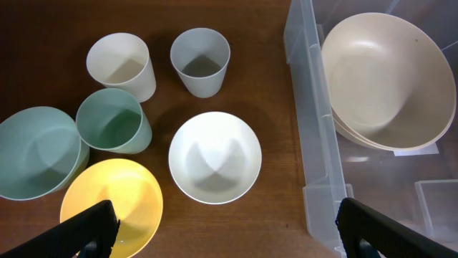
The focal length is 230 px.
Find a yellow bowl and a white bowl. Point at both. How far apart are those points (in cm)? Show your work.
Yellow bowl: at (118, 181), depth ~ 32.6 cm
White bowl: at (215, 156), depth ~ 34.5 cm
Difference across the image ~ 14.0 cm
Depth difference = 34.5 - 32.6 = 1.9 cm
Straight-line distance = sqrt(difference across the image**2 + depth difference**2) = sqrt(14.0**2 + 1.9**2) = 14.1 cm
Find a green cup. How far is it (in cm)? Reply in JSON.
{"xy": [113, 126], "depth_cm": 33.9}
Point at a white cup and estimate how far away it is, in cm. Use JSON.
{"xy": [118, 60], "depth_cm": 33.7}
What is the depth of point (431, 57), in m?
0.340
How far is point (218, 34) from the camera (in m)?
0.309
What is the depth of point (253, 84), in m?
0.384
